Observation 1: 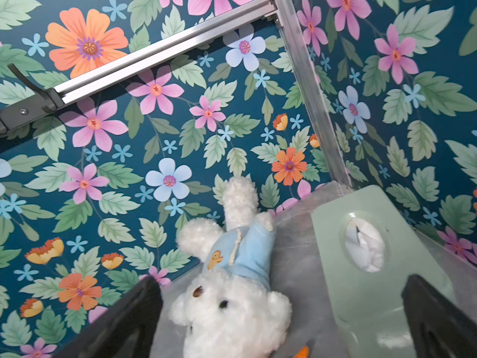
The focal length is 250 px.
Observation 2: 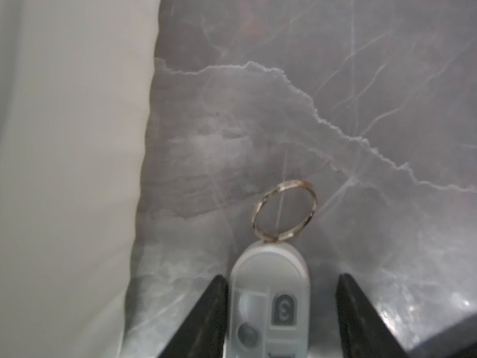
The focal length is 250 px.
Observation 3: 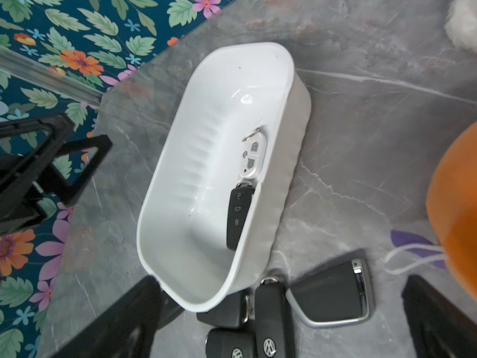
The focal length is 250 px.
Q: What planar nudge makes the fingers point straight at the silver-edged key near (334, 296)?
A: 49 millimeters to the right and 102 millimeters down, roughly.
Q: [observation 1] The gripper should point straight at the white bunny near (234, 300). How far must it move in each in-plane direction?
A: 46 millimeters to the left and 190 millimeters down, roughly.
